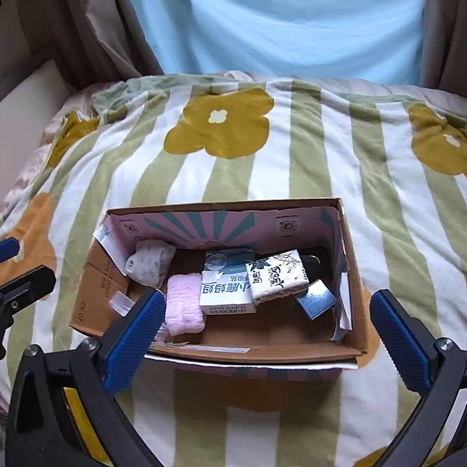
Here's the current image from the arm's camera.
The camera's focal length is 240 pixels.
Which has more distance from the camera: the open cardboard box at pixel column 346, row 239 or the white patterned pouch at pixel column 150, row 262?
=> the white patterned pouch
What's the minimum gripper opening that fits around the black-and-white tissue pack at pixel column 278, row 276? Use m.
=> 0.06 m
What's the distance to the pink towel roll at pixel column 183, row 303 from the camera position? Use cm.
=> 27 cm
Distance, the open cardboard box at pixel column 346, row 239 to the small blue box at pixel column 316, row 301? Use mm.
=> 77 mm
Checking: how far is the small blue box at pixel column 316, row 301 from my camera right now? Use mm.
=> 252 mm
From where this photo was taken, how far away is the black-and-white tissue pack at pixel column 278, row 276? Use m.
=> 0.25 m
